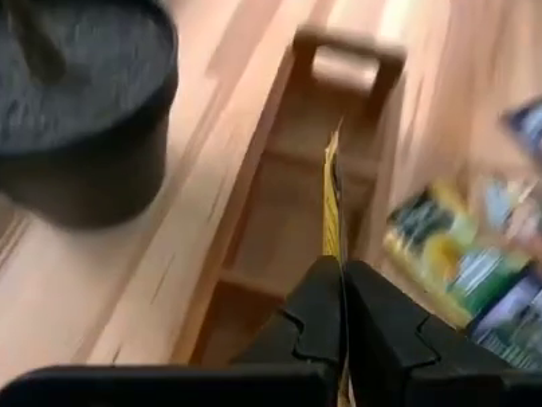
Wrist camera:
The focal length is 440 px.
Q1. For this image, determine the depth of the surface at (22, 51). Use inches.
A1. approx. 7.6 in

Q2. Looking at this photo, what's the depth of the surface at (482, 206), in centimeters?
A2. approx. 27.3 cm

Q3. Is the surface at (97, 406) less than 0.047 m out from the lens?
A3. yes

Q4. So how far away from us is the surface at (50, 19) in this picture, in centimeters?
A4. approx. 22.4 cm

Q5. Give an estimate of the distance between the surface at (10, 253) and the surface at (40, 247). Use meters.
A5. approx. 0.016 m

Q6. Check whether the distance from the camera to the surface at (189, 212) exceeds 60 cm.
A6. no

